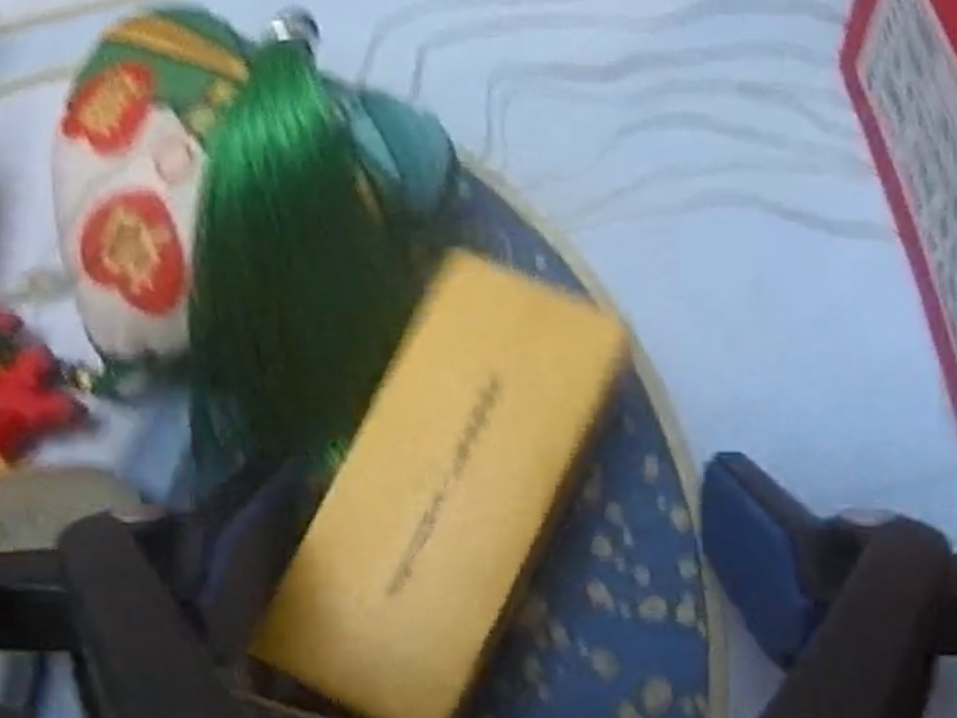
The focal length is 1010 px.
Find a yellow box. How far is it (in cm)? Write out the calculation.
Location: (399, 586)
Edge pixels: (351, 447), (542, 543)
Span in the image = √((542 - 351)² + (543 - 447)²) = 214 px
True span ≈ 2.8 cm
Distance from the camera = focal length × true span / span in the image = 1010 × 2.8 / 214 = 13.2 cm
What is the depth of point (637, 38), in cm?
22.1
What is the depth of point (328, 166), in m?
0.15
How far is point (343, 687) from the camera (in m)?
0.12
